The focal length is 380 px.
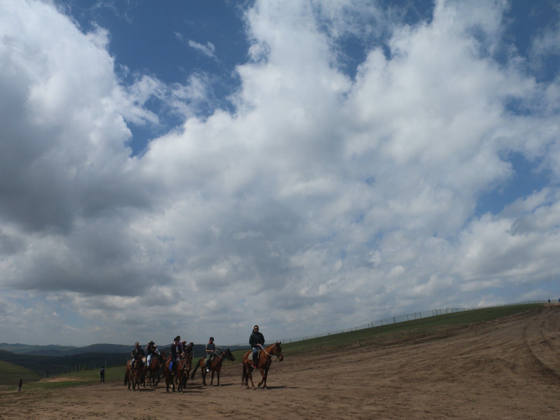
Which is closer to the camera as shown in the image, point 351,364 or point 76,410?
point 76,410

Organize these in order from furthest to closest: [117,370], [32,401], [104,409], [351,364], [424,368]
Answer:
[117,370], [351,364], [424,368], [32,401], [104,409]

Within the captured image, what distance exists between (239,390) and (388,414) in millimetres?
11791

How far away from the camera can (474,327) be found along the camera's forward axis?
2206 inches

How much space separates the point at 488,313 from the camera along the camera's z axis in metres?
77.9

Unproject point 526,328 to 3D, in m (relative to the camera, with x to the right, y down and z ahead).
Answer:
(30.22, 14.56, 46.48)

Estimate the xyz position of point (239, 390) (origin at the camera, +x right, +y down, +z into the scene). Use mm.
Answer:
(-2551, 11416, 24361)

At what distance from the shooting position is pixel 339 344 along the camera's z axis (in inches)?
2392

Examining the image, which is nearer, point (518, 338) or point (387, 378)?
point (387, 378)

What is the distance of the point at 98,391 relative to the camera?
104 ft

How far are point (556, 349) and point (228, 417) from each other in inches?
1134

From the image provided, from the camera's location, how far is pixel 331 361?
41.9 metres

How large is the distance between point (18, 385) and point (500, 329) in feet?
210

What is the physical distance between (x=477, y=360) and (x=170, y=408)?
2283 centimetres

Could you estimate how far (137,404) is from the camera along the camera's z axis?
1914cm

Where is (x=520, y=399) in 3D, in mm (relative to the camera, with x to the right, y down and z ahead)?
(11315, 8885, 17805)

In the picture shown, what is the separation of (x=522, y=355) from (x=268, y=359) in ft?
65.4

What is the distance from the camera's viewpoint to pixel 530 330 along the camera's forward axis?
44.1 m

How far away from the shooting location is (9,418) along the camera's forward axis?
53.7 feet

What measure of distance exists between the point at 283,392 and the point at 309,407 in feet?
17.2

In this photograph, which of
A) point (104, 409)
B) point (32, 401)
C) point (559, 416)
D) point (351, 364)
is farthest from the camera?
point (351, 364)

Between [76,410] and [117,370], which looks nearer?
[76,410]

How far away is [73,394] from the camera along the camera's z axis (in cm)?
2921
